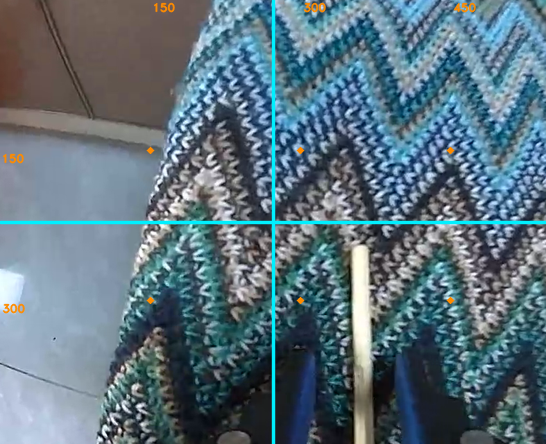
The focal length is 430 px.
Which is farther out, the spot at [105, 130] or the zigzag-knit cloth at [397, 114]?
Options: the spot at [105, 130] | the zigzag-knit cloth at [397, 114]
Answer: the spot at [105, 130]
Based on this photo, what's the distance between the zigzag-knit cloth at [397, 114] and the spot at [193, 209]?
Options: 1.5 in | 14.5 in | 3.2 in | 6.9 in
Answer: 3.2 in
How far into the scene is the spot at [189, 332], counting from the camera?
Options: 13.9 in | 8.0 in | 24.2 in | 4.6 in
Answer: 4.6 in
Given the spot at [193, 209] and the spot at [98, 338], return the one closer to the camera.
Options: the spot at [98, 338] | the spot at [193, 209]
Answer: the spot at [193, 209]
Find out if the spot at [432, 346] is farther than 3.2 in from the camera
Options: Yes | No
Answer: Yes
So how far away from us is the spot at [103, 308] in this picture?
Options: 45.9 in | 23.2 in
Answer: 23.2 in
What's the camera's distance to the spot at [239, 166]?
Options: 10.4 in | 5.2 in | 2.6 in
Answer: 5.2 in
